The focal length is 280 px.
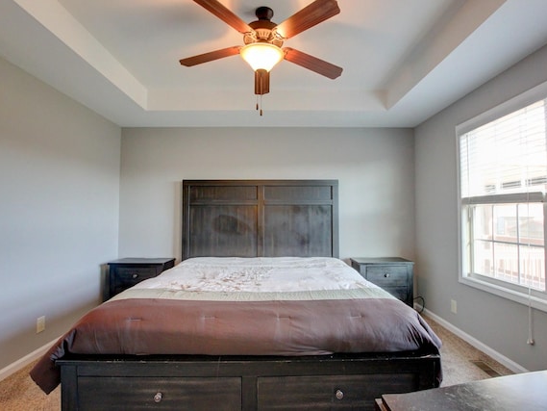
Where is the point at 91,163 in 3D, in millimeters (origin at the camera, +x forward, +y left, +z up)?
(3115, 2018, 469)

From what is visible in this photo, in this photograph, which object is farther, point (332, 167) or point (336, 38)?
point (332, 167)

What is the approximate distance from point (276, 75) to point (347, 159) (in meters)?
1.45

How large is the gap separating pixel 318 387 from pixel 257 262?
1681 millimetres

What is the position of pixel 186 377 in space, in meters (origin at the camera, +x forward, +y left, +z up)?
(1.41, 0.44, -0.87)

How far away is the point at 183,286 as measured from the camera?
1967 mm

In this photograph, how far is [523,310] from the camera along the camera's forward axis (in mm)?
2088

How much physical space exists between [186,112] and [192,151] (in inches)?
24.9

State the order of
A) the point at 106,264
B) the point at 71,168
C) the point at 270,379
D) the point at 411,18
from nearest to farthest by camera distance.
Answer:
the point at 270,379
the point at 411,18
the point at 71,168
the point at 106,264

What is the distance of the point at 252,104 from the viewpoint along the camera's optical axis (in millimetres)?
3045

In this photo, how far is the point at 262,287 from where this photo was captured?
1997mm

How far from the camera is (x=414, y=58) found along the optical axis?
7.99 ft

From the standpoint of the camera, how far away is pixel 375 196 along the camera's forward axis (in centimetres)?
365

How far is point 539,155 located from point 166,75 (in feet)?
10.5

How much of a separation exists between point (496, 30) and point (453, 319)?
2.57m

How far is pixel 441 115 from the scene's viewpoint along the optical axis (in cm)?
308

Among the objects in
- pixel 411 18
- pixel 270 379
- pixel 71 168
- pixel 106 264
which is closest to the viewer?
pixel 270 379

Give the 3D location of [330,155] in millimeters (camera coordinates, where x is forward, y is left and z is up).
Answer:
(3644, -734, 648)

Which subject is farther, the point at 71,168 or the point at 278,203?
the point at 278,203

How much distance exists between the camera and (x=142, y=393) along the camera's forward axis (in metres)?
1.42

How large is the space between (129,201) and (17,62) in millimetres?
1820

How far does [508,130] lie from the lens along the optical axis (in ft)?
7.43

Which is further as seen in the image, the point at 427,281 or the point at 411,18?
the point at 427,281
